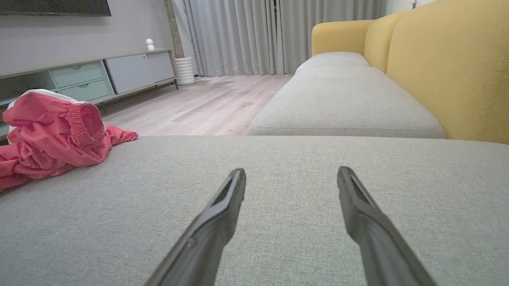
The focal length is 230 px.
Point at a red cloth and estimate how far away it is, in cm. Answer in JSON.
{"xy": [59, 138], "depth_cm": 35.2}
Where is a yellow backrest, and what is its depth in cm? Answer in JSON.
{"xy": [485, 51], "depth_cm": 49.4}
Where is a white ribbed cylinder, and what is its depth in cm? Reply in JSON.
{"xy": [186, 79], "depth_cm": 319.1}
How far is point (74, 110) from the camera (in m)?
0.348
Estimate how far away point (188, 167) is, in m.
0.354
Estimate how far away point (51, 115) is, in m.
0.368
